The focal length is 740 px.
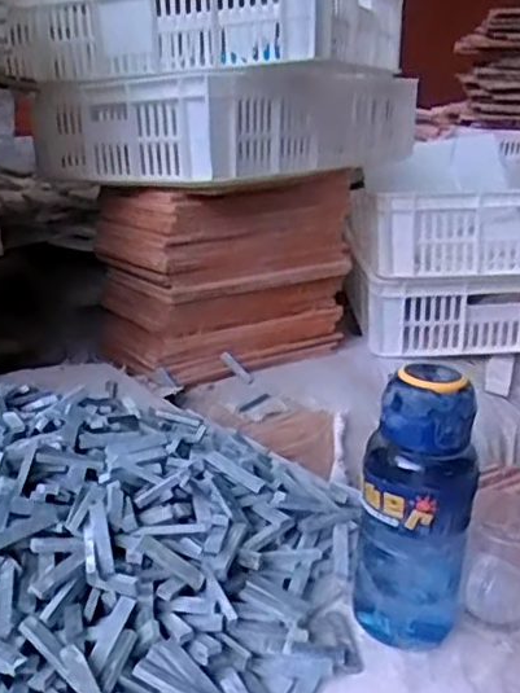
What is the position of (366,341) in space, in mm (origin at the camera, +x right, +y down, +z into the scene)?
(174, -9, 1216)

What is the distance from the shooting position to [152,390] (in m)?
1.01

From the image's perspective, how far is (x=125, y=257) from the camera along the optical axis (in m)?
1.05

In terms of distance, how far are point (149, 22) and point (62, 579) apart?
672 millimetres

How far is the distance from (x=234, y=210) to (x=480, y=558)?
0.59 m

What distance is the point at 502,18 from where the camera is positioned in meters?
2.11

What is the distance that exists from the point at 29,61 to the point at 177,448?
0.62 m

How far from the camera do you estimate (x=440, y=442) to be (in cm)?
51.2

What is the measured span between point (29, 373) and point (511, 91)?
172.6cm

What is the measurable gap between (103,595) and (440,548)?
0.26 meters

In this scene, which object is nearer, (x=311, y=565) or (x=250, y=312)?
(x=311, y=565)

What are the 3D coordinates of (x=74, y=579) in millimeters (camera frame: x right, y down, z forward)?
(-144, 181, 569)

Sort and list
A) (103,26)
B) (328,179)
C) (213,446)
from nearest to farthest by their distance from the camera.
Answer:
(213,446), (103,26), (328,179)

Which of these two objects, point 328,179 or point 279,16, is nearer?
point 279,16

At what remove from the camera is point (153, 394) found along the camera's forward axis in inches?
38.86

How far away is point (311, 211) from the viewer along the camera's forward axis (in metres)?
1.08

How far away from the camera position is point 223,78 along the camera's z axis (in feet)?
2.78

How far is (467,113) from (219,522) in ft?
6.05

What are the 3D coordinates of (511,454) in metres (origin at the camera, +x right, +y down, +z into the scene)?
(0.377, 0.161, 1.125)

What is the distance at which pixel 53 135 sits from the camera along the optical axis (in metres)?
1.06

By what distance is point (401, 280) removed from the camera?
44.75 inches

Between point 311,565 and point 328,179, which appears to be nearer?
point 311,565

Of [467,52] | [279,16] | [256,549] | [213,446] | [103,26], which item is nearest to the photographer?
[256,549]
